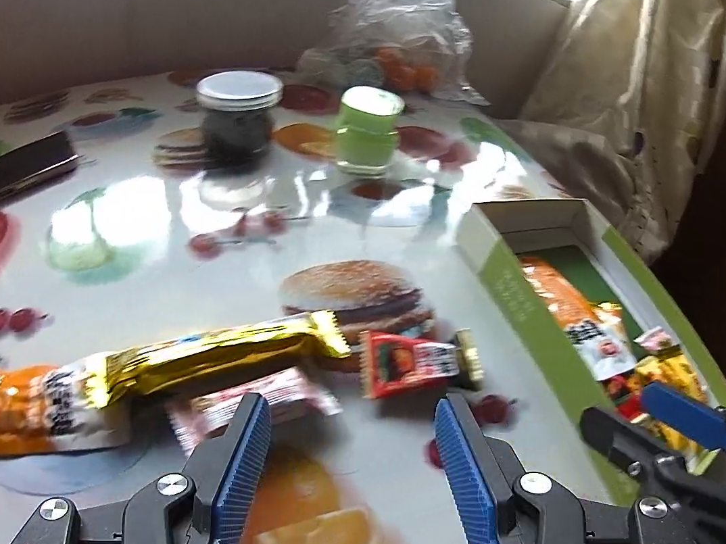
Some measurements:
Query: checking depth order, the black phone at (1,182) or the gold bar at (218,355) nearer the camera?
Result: gold bar
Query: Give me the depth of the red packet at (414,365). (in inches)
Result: 8.5
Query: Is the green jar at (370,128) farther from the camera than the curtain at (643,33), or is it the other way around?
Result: curtain
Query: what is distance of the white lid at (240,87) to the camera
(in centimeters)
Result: 30.6
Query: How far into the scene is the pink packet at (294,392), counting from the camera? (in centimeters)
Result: 18.7
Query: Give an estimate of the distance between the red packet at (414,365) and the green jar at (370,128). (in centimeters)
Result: 20.3
